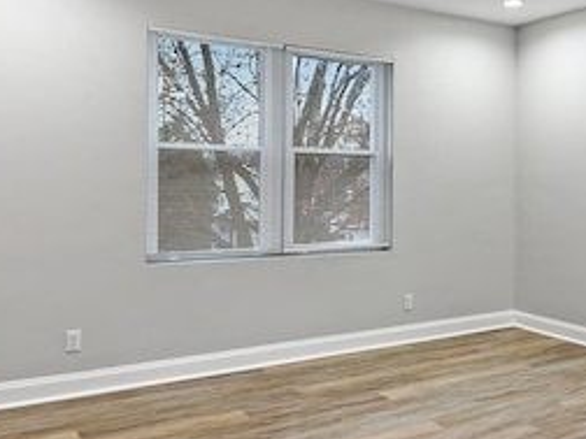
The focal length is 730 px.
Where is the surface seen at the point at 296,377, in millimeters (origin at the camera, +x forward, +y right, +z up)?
(4678, 49, -992)

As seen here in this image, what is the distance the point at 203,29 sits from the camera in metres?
4.73

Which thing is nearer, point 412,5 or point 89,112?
point 89,112

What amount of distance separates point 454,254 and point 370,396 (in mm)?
1832

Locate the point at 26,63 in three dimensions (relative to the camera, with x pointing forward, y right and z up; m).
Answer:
(4.30, -1.44, 0.87)

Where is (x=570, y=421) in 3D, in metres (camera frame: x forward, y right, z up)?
(3.63, 1.45, -1.06)

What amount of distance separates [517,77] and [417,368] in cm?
264

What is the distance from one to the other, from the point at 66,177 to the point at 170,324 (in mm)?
1077

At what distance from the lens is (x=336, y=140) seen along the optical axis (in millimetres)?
5269

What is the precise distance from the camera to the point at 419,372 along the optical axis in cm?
467

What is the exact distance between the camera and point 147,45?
4.59 m

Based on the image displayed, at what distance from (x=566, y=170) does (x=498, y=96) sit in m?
0.87

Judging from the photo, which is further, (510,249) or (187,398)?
(510,249)

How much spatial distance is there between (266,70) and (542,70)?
7.43ft

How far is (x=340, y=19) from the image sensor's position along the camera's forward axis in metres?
5.16

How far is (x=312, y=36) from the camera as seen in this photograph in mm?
5061

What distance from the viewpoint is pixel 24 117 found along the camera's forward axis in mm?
4314

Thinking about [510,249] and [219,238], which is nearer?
[219,238]

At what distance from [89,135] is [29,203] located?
50 cm

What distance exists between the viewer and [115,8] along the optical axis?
4.49 m

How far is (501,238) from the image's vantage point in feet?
19.3
